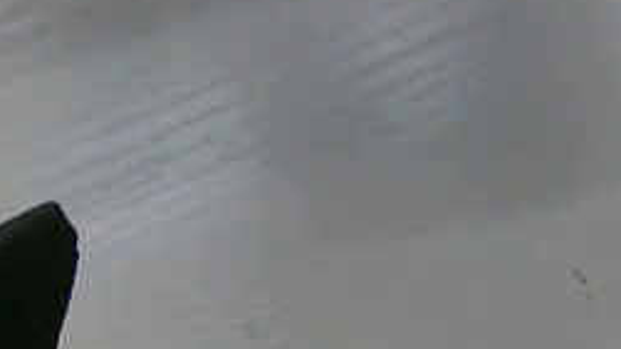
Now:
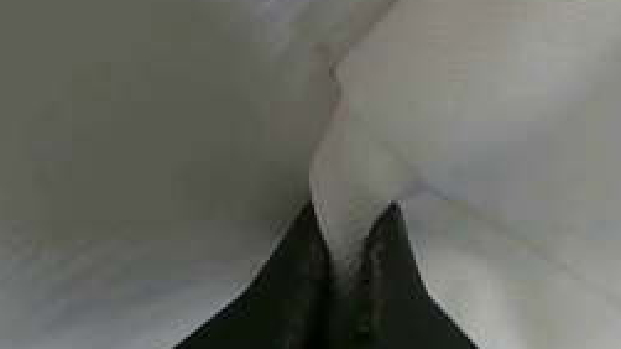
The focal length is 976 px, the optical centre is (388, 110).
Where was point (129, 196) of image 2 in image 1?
out of view
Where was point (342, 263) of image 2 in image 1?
on the gripper
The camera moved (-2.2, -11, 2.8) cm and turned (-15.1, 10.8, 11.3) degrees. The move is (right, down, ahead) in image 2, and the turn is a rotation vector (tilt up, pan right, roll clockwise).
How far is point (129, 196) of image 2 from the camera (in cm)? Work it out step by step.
Match in image 1: out of view, so can't triangulate
Depth by eye ~ 13.0 cm
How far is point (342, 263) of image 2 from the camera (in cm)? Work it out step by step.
Match in image 1: it moves with the camera, so can't triangulate
Depth by eye ~ 11.7 cm
